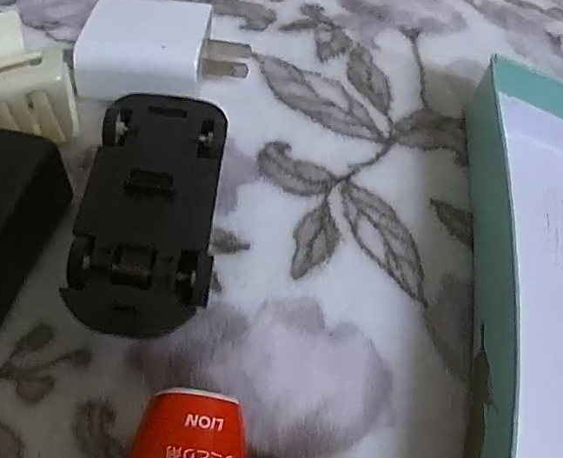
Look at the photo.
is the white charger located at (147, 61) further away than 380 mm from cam No
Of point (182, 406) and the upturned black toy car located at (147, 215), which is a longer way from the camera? The upturned black toy car located at (147, 215)
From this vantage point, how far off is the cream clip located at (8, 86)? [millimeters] 142 mm
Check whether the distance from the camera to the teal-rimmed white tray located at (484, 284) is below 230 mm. Yes
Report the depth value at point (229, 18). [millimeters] 219 mm
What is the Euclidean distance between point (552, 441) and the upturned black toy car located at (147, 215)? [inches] 5.1 in
